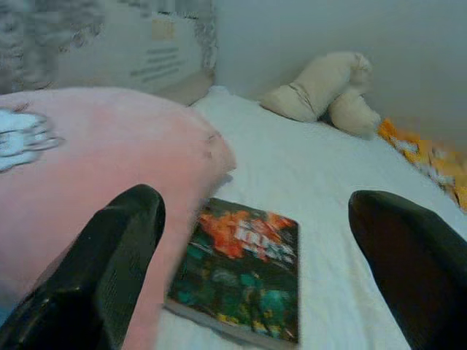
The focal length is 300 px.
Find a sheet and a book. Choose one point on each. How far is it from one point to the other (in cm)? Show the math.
Sheet: at (300, 170), depth ≈ 70.3 cm
Book: at (234, 286), depth ≈ 32.6 cm
Difference across the image ≈ 20.5 cm
Depth difference = 70.3 − 32.6 = 37.7 cm
Distance = √(difference across the image² + depth difference²) = √(20.5² + 37.7²) = 42.9 cm
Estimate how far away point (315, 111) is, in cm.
118.7
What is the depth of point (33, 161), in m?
0.25
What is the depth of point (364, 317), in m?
0.35
